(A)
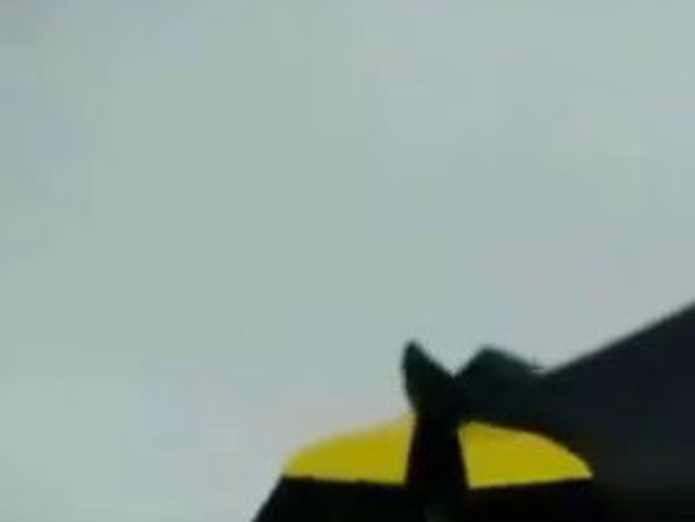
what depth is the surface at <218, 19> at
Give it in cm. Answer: 48.1
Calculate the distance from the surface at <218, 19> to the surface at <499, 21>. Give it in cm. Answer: 26.6
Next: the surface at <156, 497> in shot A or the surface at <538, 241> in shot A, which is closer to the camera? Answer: surface at <156, 497> in shot A
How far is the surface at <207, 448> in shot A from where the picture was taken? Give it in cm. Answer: 14.2
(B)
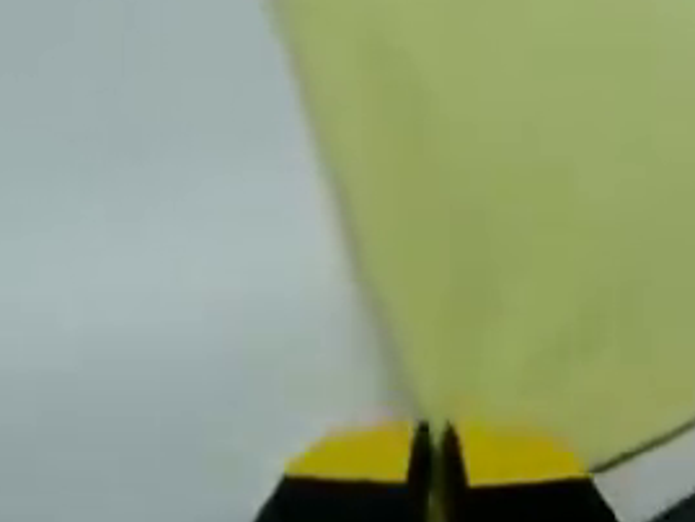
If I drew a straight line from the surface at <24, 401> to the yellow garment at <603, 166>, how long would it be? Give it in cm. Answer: 18.4
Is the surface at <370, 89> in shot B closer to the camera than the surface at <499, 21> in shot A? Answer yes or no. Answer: Yes.
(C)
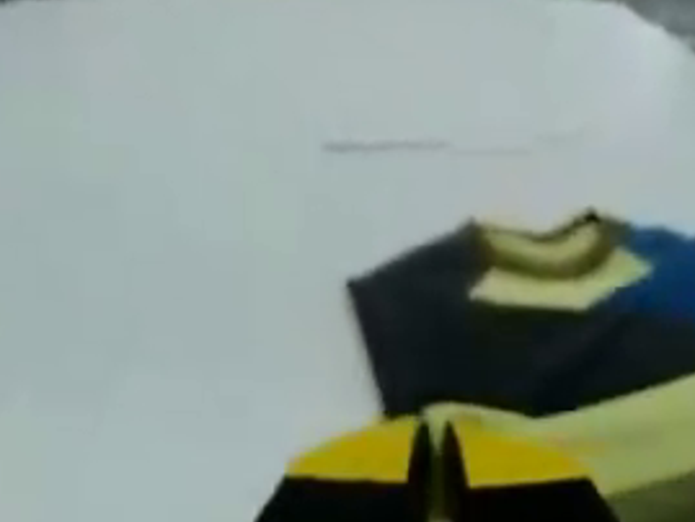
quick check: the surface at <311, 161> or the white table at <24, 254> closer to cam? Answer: white table at <24, 254>
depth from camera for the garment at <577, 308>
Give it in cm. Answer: 36.0
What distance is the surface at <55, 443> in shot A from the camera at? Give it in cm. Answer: 14.1
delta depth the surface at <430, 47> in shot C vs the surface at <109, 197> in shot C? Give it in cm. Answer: 28.3
